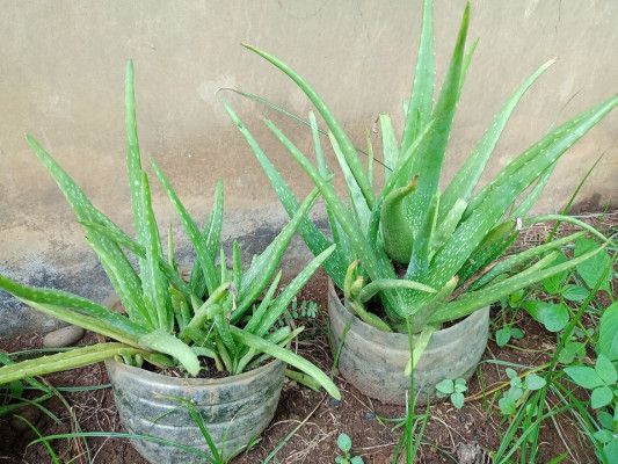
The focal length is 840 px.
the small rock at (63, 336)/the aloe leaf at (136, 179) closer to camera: The aloe leaf
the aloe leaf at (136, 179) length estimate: 0.312 meters
